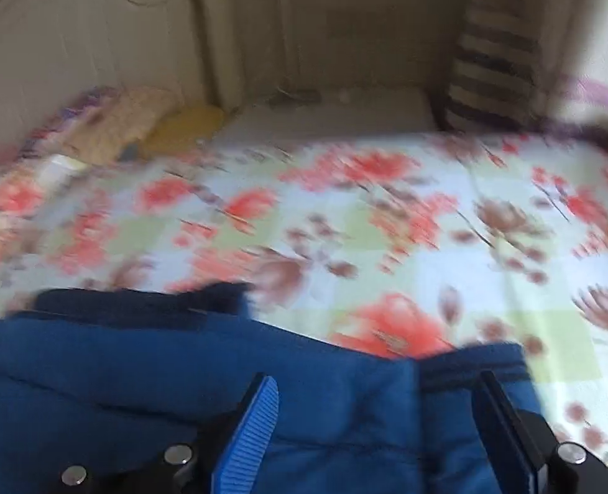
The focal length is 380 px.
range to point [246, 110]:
102 centimeters.
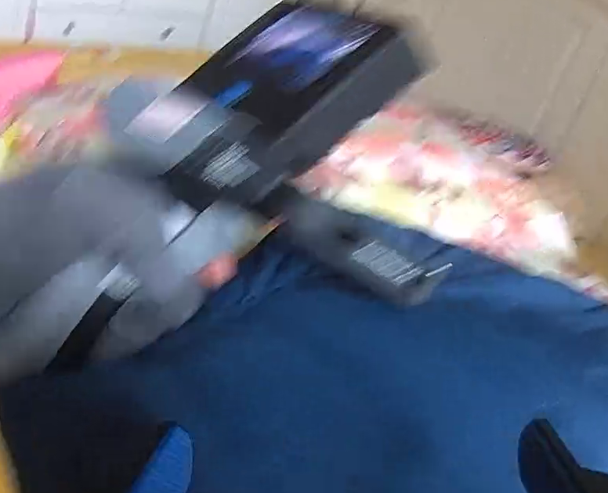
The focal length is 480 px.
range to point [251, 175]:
16 centimeters.
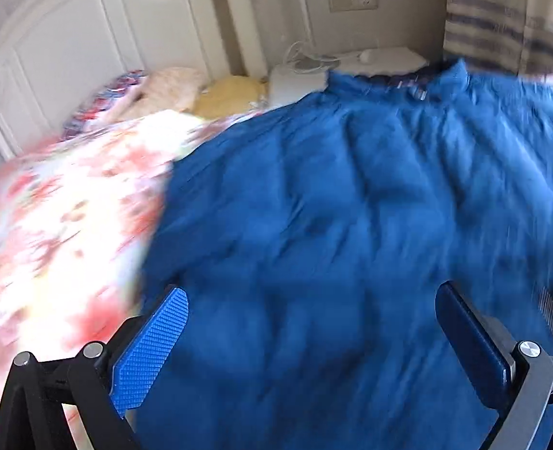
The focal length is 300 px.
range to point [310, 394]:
12 centimeters.
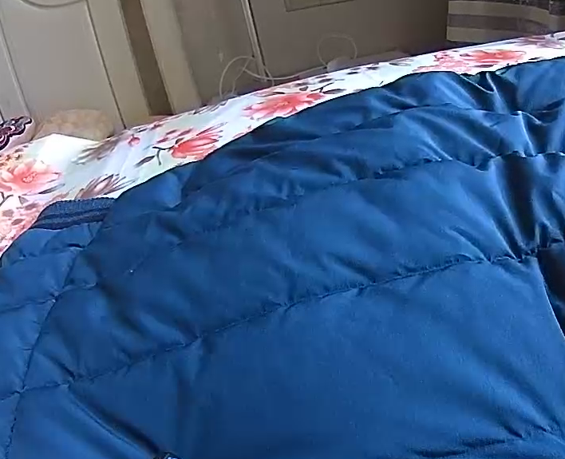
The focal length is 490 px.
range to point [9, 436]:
13 centimeters.
